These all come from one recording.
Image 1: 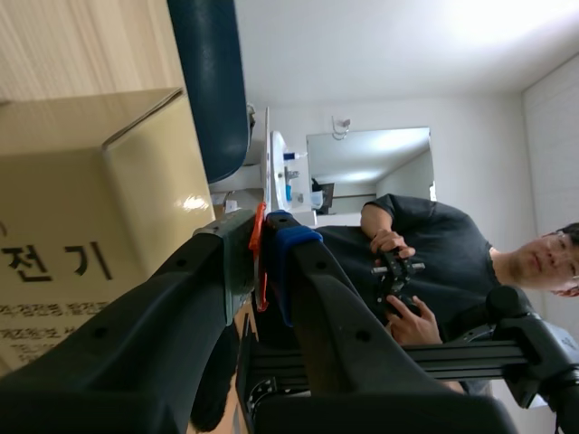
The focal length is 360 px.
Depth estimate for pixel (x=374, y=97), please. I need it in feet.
8.5
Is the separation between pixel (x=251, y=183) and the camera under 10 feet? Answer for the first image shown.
Yes.
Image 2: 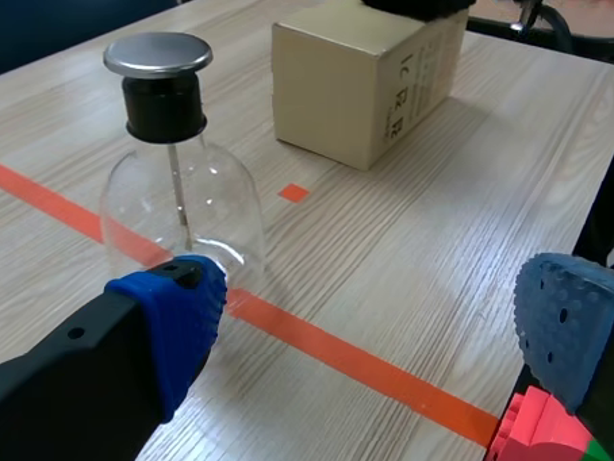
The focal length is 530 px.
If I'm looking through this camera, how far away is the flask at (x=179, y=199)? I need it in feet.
0.9
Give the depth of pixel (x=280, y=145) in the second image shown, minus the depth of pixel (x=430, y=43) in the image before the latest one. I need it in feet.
-4.7
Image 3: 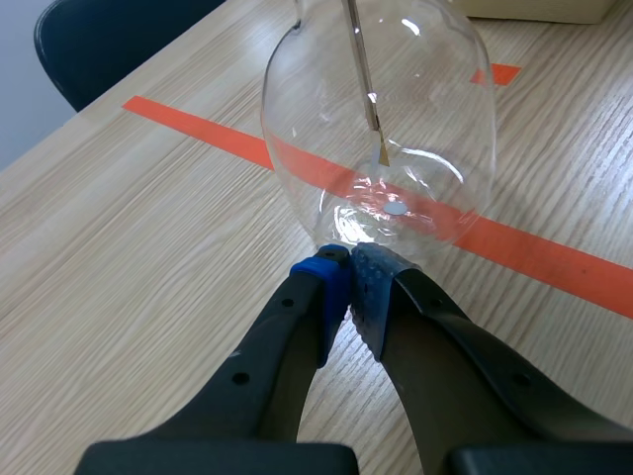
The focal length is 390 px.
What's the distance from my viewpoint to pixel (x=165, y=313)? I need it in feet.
0.7
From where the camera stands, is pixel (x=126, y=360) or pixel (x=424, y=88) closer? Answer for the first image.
pixel (x=126, y=360)
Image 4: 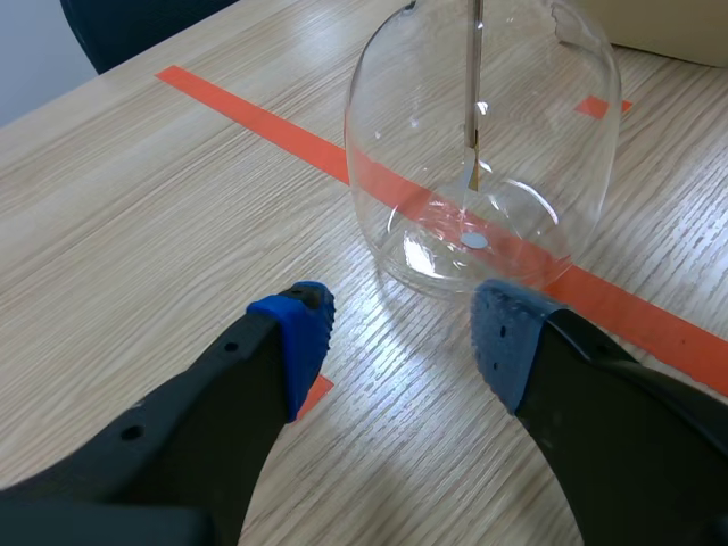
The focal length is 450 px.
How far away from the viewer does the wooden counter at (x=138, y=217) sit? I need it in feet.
0.8
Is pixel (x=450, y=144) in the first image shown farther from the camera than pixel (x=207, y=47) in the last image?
Yes.
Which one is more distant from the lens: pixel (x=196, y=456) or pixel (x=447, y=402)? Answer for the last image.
pixel (x=447, y=402)
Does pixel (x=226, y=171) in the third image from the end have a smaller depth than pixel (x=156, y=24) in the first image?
Yes.
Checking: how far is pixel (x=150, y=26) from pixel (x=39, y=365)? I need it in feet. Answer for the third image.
1.4
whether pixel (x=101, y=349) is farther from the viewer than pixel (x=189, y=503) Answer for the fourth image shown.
Yes.
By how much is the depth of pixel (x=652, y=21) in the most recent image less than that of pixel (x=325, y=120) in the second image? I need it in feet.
0.7
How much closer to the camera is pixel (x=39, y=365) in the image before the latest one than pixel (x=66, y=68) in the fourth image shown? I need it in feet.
2.6
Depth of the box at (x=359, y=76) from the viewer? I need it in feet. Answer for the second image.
1.3
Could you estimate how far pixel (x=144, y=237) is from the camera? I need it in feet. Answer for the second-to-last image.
0.8
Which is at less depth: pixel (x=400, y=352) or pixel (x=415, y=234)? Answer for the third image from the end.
pixel (x=400, y=352)
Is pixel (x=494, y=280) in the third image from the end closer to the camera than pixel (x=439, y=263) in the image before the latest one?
No.
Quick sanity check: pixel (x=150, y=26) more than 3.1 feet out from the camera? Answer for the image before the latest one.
No.
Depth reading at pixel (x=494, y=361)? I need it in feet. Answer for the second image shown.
1.0
